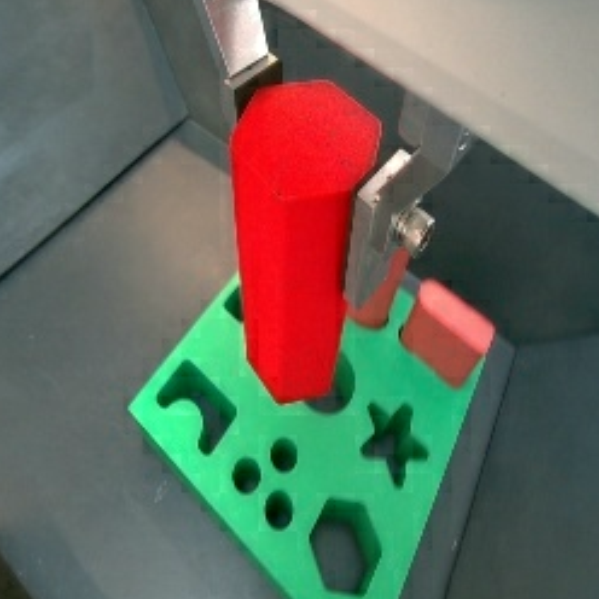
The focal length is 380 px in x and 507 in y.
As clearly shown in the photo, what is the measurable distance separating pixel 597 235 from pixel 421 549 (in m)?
0.259

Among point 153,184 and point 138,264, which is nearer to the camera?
point 138,264

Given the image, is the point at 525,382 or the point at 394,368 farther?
the point at 525,382

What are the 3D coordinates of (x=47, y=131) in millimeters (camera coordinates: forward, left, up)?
(436, 300, 150)

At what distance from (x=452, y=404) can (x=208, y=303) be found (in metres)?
0.258

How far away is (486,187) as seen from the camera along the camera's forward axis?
371 mm

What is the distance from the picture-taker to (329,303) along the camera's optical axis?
151 millimetres

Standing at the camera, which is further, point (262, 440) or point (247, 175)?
point (262, 440)

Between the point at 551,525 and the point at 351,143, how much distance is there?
293 millimetres

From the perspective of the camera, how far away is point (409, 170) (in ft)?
0.345

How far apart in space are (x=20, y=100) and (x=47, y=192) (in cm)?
8.1

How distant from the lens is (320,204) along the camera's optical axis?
11.9 cm

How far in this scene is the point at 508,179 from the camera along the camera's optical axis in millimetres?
358

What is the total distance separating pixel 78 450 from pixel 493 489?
0.374 metres

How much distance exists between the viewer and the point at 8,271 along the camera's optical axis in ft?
1.342

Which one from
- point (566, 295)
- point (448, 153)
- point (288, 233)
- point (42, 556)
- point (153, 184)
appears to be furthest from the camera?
point (153, 184)

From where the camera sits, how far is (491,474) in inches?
13.63

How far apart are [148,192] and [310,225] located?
419mm

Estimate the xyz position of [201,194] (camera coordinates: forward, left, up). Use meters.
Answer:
(0.487, 0.127, 0.103)

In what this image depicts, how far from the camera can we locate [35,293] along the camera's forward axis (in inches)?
15.81

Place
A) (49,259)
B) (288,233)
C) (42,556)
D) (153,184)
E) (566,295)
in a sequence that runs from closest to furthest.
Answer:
(288,233) → (42,556) → (566,295) → (49,259) → (153,184)

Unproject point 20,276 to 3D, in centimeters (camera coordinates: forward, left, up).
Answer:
(41.0, 31.2, 1.9)

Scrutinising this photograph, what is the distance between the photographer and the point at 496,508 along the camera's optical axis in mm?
324
